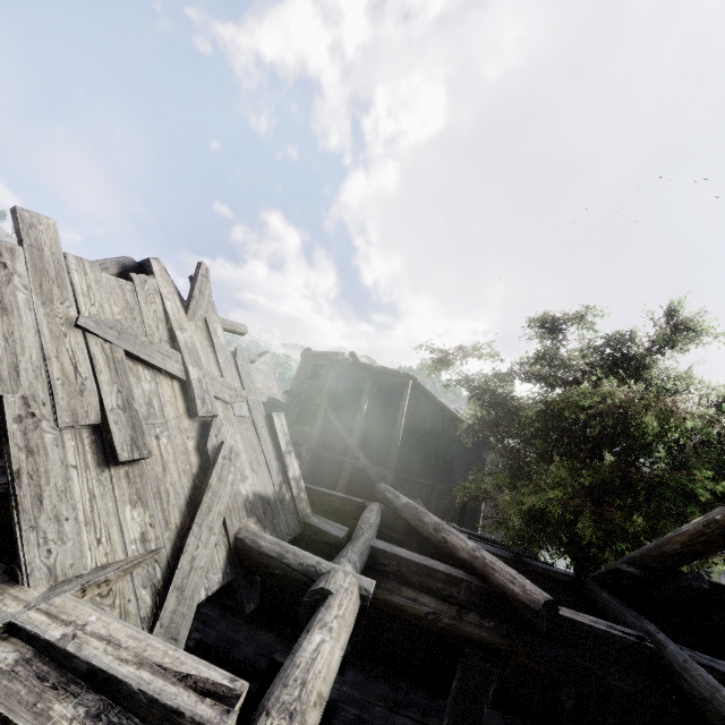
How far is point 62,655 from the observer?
2.22m

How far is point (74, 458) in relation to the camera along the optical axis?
331 centimetres

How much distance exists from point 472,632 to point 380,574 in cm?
154

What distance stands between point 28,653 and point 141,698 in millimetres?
808

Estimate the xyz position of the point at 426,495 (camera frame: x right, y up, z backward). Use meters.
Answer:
(3.72, -7.75, -21.09)

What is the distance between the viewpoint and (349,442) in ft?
67.2

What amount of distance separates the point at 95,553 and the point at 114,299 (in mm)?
2884

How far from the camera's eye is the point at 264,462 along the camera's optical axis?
225 inches

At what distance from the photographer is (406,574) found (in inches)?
222

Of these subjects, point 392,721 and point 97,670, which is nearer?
point 97,670

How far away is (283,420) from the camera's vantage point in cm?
648

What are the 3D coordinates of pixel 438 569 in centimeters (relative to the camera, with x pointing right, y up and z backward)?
(118, -319, -560)

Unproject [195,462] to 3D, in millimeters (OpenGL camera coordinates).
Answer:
(-2078, -1247, -4508)

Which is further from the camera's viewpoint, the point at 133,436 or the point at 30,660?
the point at 133,436

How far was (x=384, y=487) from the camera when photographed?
8.92 metres

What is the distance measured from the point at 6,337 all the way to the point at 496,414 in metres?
13.2

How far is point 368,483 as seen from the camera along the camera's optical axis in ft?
71.3

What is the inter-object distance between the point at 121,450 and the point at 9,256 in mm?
2208

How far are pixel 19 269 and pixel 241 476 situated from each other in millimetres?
3402

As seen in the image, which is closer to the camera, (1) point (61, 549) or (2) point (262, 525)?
(1) point (61, 549)

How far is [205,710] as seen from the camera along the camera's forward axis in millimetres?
2055

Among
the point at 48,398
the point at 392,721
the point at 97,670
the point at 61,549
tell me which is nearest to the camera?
the point at 97,670

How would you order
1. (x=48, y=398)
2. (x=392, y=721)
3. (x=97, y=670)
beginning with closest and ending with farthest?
1. (x=97, y=670)
2. (x=48, y=398)
3. (x=392, y=721)
